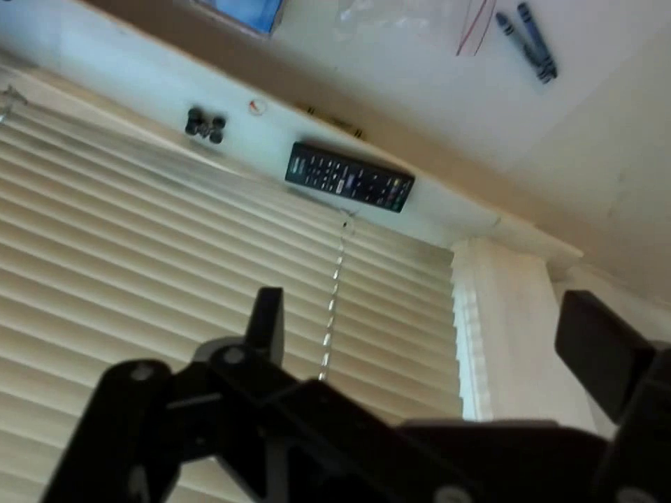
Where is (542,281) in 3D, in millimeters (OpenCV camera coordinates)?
(232, 34, 581)

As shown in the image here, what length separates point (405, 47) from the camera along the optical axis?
523 mm

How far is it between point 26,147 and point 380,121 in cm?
35.4

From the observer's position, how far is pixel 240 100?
0.506m

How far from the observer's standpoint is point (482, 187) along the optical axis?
2.048 ft

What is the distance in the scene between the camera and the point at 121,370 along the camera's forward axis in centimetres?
10.6

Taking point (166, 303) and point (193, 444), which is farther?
point (166, 303)

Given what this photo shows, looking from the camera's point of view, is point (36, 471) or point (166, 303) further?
point (166, 303)

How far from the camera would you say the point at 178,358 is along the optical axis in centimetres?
37.6

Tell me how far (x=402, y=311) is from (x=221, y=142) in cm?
25.9

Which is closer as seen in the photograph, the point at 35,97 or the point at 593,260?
the point at 35,97

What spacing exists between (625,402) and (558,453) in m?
0.051

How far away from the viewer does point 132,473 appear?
3.18 inches

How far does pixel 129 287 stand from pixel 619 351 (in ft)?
1.172

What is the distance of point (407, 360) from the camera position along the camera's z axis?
1.576 feet

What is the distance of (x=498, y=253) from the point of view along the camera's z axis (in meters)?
0.584

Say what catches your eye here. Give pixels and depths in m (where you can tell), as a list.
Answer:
- ladder cord [332, 301]
- blinds [80, 265]: 0.394 m
- remote [349, 177]: 0.538 m

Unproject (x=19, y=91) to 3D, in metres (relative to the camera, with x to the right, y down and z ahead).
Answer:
(-0.313, -0.159, 0.500)
